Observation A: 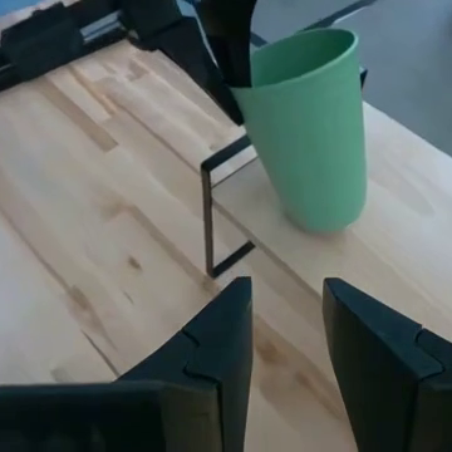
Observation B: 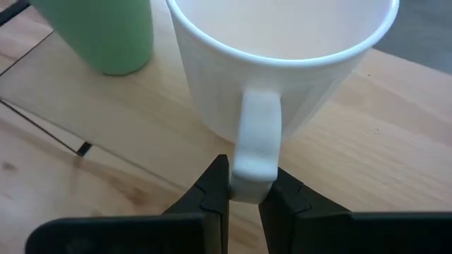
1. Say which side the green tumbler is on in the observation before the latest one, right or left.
right
